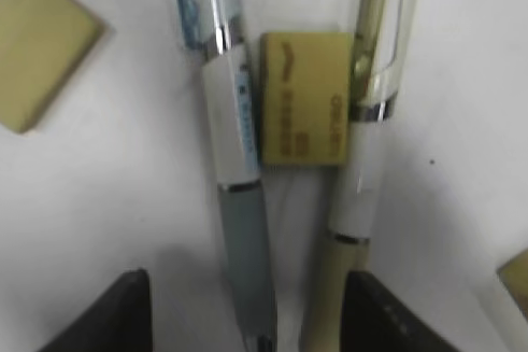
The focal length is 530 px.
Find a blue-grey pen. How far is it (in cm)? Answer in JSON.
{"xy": [234, 167], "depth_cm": 13.7}
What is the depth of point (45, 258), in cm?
14.2
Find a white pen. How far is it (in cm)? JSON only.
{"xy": [360, 188], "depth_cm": 14.4}
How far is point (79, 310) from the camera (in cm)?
14.6
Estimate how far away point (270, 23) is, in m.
0.139
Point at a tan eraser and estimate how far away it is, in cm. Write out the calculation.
Location: (304, 95)
Edge pixels: (305, 31), (305, 166)
Size in pixels = 166 - 31 = 135 px
Real size ~ 3.4 cm
Depth = focal length * real size / size in pixels = 530 * 3.4 / 135 = 13.3 cm
